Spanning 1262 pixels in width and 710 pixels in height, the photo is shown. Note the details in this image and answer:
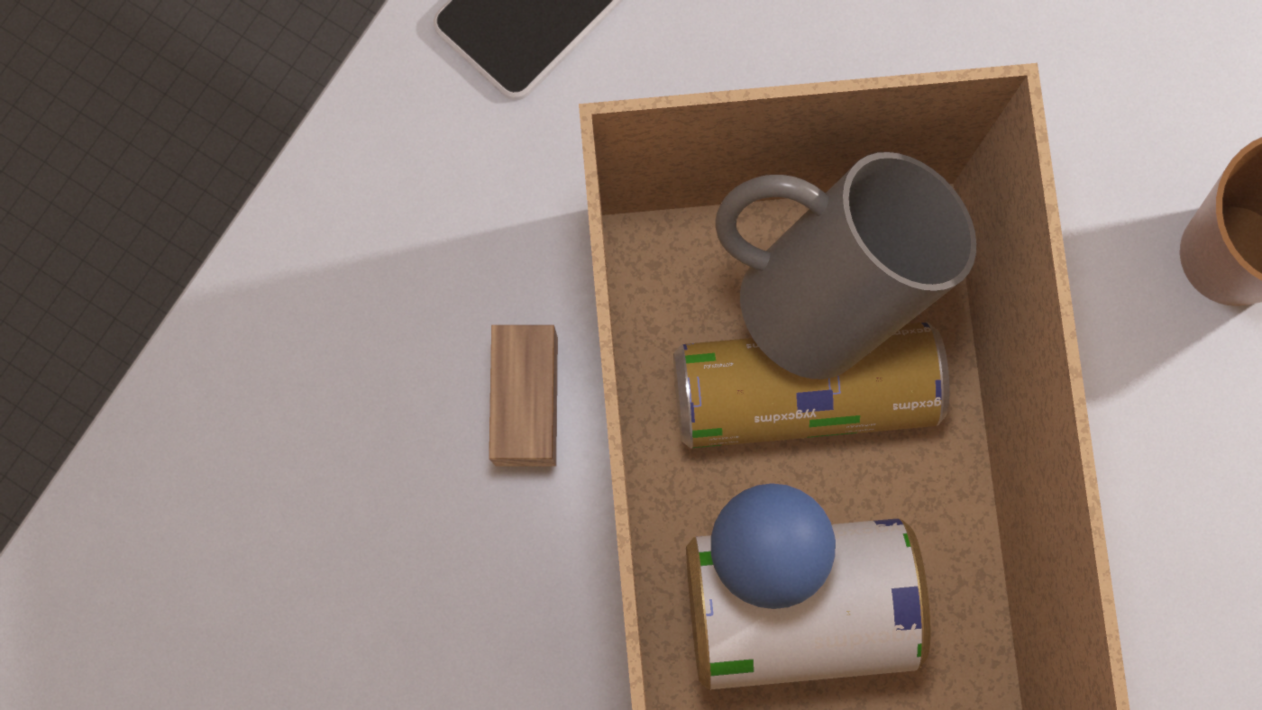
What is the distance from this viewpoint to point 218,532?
0.822m

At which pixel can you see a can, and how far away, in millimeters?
[797, 406], 777 millimeters

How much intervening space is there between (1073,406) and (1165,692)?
22.6 centimetres

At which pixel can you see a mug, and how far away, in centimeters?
(829, 270), 69.8 centimeters

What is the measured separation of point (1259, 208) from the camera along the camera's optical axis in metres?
0.837

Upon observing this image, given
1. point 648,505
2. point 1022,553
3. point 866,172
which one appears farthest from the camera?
point 648,505

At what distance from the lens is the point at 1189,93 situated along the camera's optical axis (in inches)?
33.80

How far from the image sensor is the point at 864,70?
862mm

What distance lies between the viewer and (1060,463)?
0.686 m

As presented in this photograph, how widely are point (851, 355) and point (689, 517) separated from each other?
136 mm

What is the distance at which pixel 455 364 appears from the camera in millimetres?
836

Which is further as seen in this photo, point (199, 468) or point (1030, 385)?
point (199, 468)

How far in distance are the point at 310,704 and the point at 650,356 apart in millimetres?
250

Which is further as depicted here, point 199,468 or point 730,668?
point 199,468

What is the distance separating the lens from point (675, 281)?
0.840 metres

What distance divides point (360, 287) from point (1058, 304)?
371 millimetres

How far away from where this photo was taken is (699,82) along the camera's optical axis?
33.94 inches

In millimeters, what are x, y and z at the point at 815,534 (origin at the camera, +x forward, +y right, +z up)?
(697, 81, -79)

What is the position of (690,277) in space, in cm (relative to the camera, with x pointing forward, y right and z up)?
(84.0, 3.2, 4.1)
